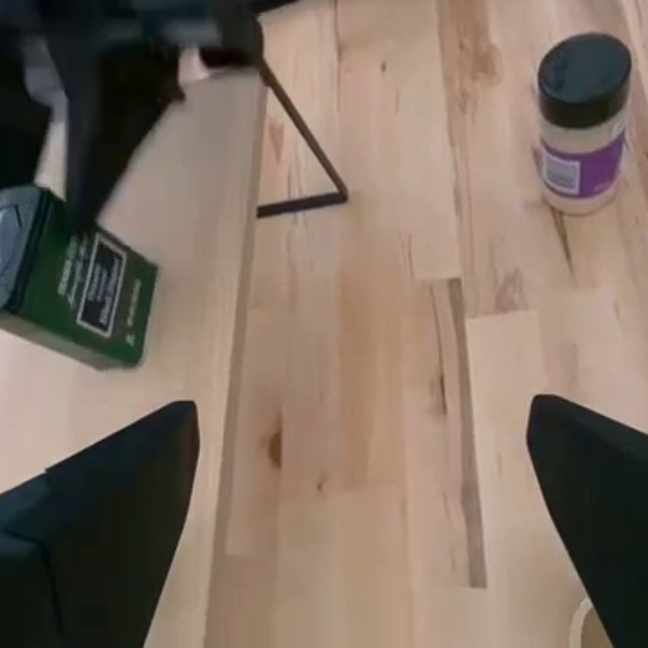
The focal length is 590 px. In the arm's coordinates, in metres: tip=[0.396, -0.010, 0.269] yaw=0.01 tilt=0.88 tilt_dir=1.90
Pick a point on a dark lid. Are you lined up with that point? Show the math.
Dark lid: pixel (584, 71)
Spot straight below the gripper: (500, 559)
Offset right in the image ≈ 0.083 m
Offset up in the image ≈ 0.220 m
Image right, in the arm's axes = (cos(yaw), sin(yaw)) = (cos(0.01), sin(0.01)) = (1.000, 0.010)
Image up, in the arm's axes = (-sin(yaw), cos(yaw)) = (-0.010, 1.000)
Move = offset right × image right + offset up × image up = 0.083 × (1.000, 0.010) + 0.220 × (-0.010, 1.000) = (0.081, 0.221) m
New position = tip + move = (0.396, -0.010) + (0.081, 0.221) = (0.477, 0.211) m
Distance to move = √(0.081² + 0.221²) = 0.235 m
Lined up (within 0.02 m)? 0.235 ≥ 0.02, so no
